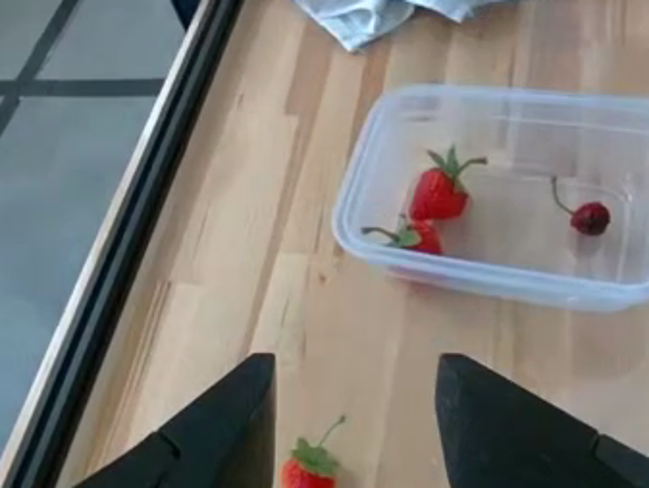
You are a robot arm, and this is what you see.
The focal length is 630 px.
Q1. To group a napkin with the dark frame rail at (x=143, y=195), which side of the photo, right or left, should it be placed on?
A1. left

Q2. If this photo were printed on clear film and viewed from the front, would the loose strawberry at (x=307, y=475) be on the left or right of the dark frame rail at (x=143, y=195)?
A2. right

